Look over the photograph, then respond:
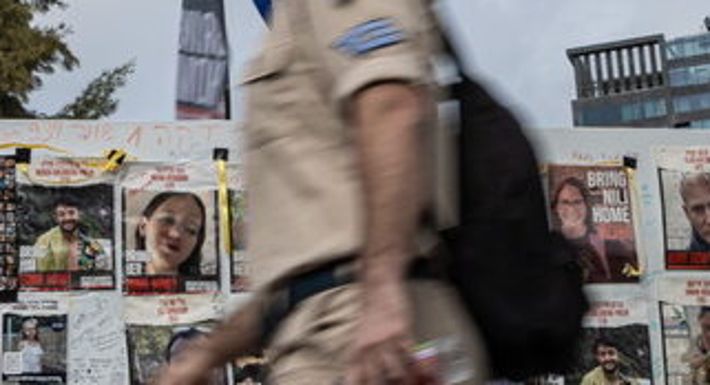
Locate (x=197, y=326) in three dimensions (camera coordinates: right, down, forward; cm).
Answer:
(-62, 52, 590)

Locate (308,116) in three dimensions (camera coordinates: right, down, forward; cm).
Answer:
(-6, -10, 202)

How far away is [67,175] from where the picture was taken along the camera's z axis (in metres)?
5.95

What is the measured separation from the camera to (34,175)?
591cm

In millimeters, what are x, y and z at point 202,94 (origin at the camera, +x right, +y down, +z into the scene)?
(-747, -482, 7304)

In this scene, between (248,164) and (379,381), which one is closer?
(379,381)

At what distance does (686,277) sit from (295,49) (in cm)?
469

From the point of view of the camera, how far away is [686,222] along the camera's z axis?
6.47 meters

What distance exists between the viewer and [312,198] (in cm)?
196

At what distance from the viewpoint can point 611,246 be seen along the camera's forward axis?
6.38 m

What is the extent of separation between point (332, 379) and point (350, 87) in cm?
37

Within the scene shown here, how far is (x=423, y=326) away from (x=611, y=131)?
4720 millimetres

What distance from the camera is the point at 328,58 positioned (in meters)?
1.95

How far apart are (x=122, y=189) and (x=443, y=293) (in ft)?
13.8

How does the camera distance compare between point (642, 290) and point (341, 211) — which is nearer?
point (341, 211)

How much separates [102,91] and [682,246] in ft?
42.6

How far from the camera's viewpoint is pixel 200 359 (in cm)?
224

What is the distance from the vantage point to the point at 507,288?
1.94 meters

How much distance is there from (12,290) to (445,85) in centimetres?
399

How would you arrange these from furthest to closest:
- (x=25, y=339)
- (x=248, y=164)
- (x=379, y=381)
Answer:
(x=25, y=339) > (x=248, y=164) > (x=379, y=381)

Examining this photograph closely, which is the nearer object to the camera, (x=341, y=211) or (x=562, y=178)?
(x=341, y=211)

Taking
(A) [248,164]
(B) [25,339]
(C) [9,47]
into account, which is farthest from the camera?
(C) [9,47]

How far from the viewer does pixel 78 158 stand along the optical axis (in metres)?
5.98
